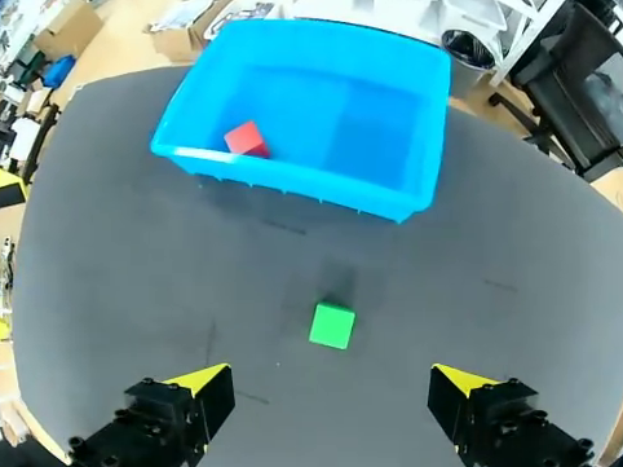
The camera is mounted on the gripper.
the green cube located at (334, 325) grasp width: 3.1 centimeters
sensor-to-green cube located at (334, 325) distance: 20.5 centimeters
distance the red cube located at (246, 137) to the green cube located at (334, 325): 17.5 centimeters
